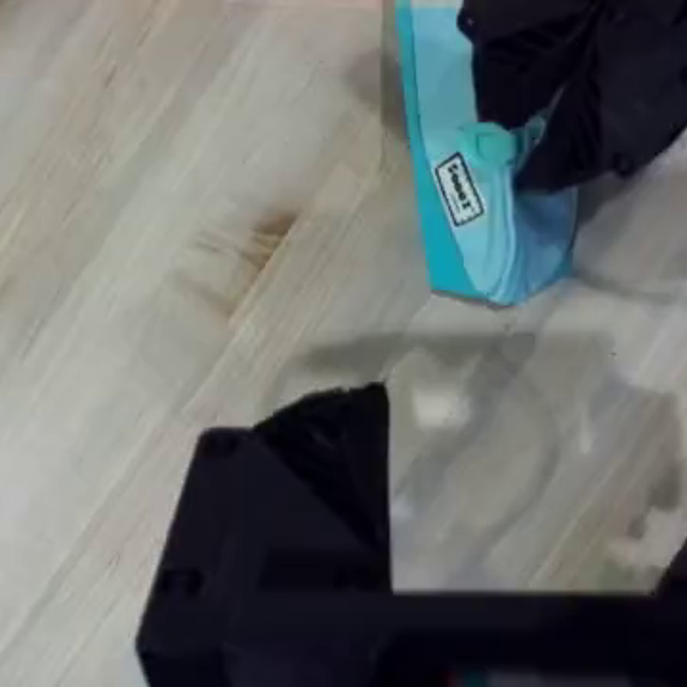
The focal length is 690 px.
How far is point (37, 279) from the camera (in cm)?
42.0
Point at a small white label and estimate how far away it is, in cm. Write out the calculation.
Location: (460, 193)
Edge pixels: (445, 160), (471, 220)
Span in the image = sqrt((471 - 445)^2 + (220 - 160)^2) = 65 px
Actual span: about 3.0 cm
Distance from the camera = focal length * actual span / span in the image = 690 * 3.0 / 65 = 31.8 cm
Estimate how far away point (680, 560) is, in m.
0.386
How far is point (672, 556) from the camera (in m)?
0.390
